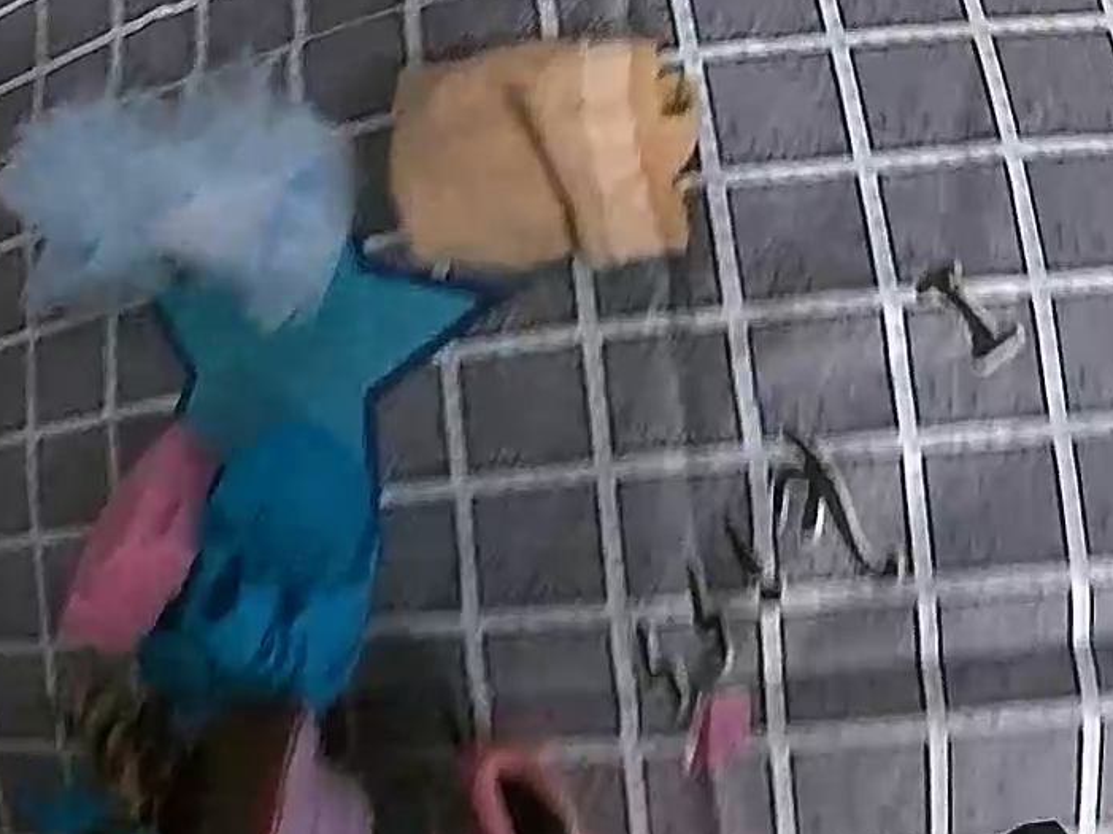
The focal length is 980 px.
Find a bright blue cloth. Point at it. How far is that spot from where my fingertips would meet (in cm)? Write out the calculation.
Where the fingertips would meet: at (579, 814), depth ≈ 12.9 cm
Bright blue cloth: at (265, 613), depth ≈ 23.4 cm
Ahead = object depth − fingertip depth = 23.4 − 12.9 = 10.5 cm
Right of the fingertips ≈ -7.7 cm
Down from the fingertips ≈ -1.9 cm
Total distance = √(ahead² + right² + down²) = √(10.5² + (-7.7)² + (-1.9)²) = 13.2 cm
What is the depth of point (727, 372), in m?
0.258
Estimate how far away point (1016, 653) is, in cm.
24.0
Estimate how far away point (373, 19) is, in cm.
28.2
